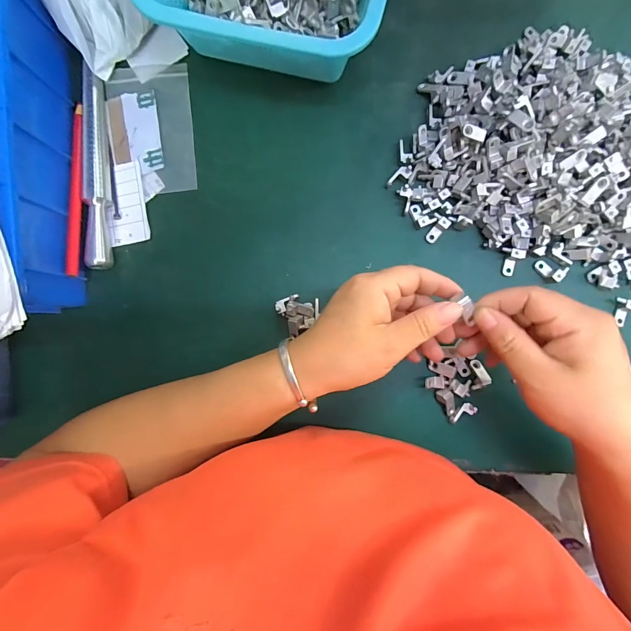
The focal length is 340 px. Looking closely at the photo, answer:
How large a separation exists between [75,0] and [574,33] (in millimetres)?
425

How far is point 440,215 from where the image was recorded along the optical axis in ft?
0.988

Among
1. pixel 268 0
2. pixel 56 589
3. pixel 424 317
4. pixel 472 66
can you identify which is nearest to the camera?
pixel 56 589

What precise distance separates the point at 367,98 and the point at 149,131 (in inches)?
8.11

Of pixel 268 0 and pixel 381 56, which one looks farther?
pixel 381 56

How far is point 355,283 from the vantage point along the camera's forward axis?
216mm

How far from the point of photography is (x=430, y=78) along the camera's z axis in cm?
30.7

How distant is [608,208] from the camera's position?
27.9cm

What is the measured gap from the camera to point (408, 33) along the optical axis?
0.317 metres

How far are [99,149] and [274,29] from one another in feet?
0.609

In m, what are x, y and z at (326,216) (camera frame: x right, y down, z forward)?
(0.010, -0.092, 0.314)

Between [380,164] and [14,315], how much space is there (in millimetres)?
312

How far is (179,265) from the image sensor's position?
12.55 inches

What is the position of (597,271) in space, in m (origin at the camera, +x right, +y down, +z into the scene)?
(0.250, -0.039, 0.299)

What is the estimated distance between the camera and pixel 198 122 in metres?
0.318

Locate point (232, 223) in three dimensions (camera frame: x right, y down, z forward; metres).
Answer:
(-0.079, -0.087, 0.318)

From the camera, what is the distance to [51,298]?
0.300 meters

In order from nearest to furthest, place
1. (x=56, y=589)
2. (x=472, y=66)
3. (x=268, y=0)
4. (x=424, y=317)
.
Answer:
(x=56, y=589), (x=424, y=317), (x=268, y=0), (x=472, y=66)

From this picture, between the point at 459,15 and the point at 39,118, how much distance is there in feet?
1.261

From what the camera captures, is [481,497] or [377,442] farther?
[377,442]

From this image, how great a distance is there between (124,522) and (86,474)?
37mm

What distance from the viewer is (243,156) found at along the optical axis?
318 millimetres

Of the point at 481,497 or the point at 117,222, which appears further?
the point at 117,222
